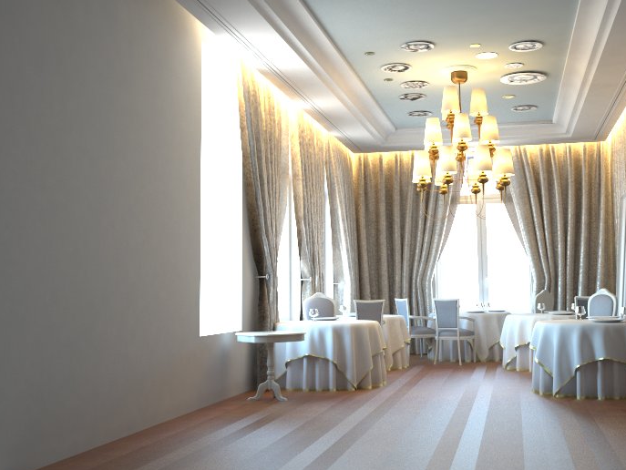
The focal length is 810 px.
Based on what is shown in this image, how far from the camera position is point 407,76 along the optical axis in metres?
11.6

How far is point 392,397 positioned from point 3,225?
17.3 feet

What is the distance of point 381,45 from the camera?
397 inches

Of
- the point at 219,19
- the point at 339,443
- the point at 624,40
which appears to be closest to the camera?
the point at 339,443

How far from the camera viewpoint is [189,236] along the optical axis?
8622mm

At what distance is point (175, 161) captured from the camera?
27.2 ft

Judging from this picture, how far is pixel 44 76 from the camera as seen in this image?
601cm

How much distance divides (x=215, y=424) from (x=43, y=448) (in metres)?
2.07

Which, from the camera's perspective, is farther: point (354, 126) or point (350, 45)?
point (354, 126)

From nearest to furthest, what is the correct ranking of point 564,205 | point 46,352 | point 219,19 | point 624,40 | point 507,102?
point 46,352
point 219,19
point 624,40
point 507,102
point 564,205

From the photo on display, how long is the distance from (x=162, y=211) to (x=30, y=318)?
2374 mm

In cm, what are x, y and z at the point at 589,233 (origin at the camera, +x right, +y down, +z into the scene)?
(528, -3, 1527)

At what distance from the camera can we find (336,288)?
50.3ft

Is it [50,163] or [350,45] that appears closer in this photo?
[50,163]

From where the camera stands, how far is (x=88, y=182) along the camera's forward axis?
6610 millimetres

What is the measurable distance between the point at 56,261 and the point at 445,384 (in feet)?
19.7

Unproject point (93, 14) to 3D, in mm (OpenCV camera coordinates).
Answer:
(-1822, -1836, 6727)

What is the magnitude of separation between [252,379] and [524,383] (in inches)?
140

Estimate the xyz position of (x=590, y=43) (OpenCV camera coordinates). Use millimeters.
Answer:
(3386, -2336, 9636)

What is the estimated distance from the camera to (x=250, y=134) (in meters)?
10.3

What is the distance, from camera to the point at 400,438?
6.76m

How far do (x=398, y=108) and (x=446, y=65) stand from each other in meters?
2.66

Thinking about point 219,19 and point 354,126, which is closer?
point 219,19
